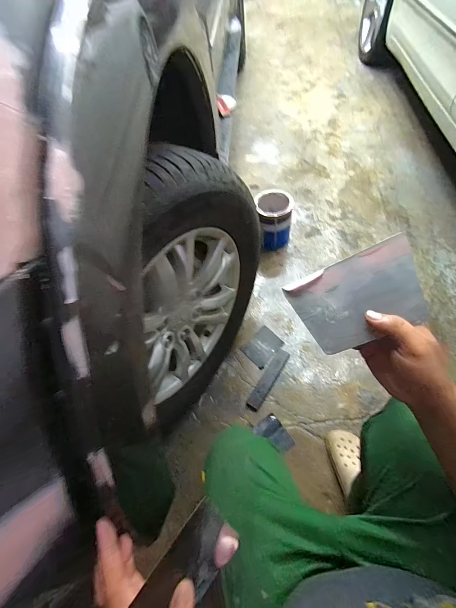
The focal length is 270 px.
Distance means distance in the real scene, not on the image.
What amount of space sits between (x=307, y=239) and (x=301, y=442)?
87.6cm

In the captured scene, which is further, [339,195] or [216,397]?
[339,195]

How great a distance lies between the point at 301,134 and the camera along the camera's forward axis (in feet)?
5.90

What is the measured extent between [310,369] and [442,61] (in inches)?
66.94

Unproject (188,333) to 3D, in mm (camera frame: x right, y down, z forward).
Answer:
(-113, 85, 773)

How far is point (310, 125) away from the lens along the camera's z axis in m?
1.86

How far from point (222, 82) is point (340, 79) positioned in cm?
130.8

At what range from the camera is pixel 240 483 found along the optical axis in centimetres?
54.5

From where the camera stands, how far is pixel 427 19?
1529 mm

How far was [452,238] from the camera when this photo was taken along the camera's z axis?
50.14 inches

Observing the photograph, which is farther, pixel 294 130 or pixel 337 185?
pixel 294 130

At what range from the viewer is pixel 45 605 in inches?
22.97

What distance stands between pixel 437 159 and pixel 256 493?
1.99 m

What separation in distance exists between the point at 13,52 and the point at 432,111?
1916mm

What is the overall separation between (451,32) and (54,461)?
220.4cm

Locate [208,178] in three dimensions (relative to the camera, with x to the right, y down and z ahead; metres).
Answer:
(-0.037, -0.238, 0.514)

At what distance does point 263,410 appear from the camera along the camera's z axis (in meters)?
0.92

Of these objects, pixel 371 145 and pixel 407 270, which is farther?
pixel 371 145

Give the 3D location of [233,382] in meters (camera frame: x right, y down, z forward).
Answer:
(0.019, 0.282, 0.979)

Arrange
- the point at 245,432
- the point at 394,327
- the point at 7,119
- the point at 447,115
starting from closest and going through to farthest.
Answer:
1. the point at 7,119
2. the point at 394,327
3. the point at 245,432
4. the point at 447,115

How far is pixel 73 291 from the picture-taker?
18.3cm

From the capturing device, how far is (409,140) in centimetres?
173.2

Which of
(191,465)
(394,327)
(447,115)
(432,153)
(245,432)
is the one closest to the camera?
(394,327)
